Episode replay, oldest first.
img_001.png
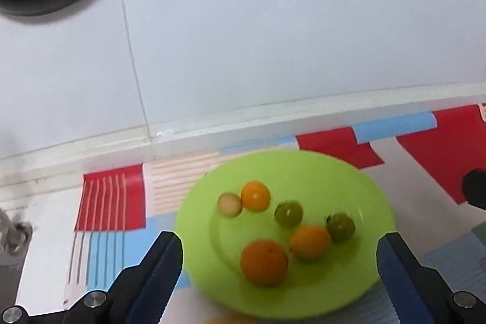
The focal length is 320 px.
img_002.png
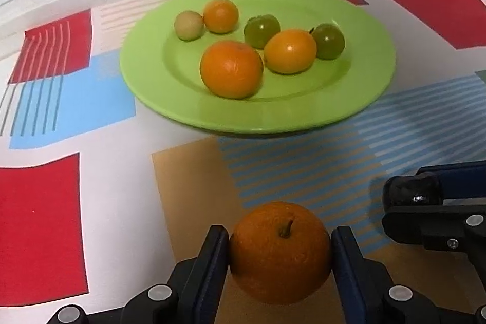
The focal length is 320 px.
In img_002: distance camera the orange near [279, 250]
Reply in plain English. Maybe 4.0 in.
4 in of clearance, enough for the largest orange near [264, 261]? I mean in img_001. Yep
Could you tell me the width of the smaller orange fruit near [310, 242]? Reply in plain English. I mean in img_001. Somewhere near 1.5 in.
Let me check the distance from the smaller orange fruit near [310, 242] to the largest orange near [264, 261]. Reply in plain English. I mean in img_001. I'd say 1.8 in.
